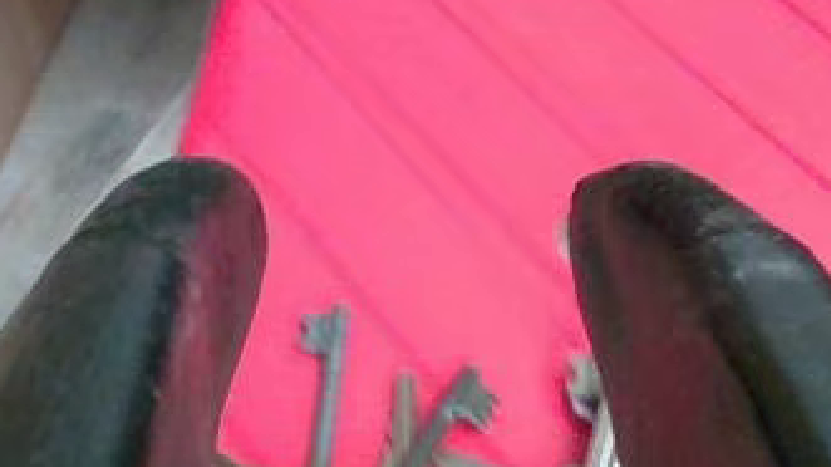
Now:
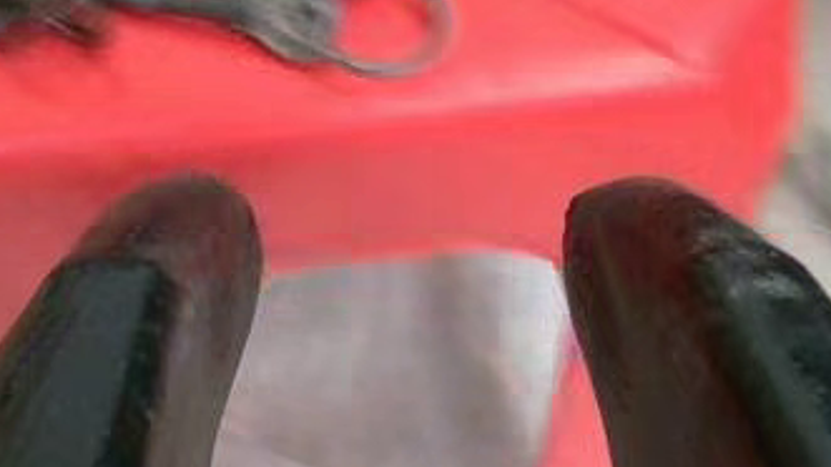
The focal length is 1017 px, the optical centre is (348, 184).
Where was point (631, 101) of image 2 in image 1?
out of view
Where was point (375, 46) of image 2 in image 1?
out of view
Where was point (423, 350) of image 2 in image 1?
out of view
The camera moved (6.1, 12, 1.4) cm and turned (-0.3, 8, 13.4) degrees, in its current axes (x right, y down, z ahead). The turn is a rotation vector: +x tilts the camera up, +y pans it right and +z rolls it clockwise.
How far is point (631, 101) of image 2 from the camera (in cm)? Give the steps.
Match in image 1: out of view, so can't triangulate
Depth by eye ~ 21.5 cm
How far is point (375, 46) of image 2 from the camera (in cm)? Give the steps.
Match in image 1: out of view, so can't triangulate
Depth by eye ~ 21.8 cm
